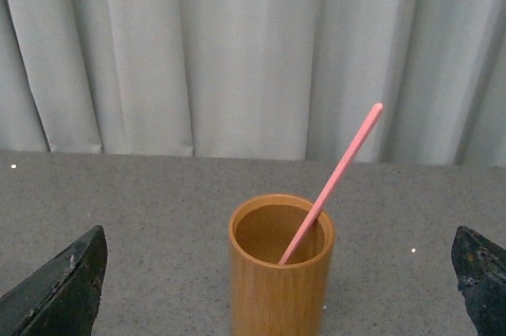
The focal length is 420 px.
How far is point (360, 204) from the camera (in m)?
0.542
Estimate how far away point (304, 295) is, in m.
0.307
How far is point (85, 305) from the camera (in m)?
0.087
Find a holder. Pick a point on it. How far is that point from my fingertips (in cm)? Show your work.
Where the fingertips would meet: at (269, 236), depth ≈ 10.0 cm
Holder: at (281, 290), depth ≈ 30.1 cm
Forward = object depth − fingertip depth = 30.1 − 10.0 = 20.1 cm
Right of the fingertips ≈ 2.4 cm
Down from the fingertips ≈ 8.3 cm
Distance = √(forward² + right² + down²) = √(20.1² + 2.4² + 8.3²) = 21.9 cm
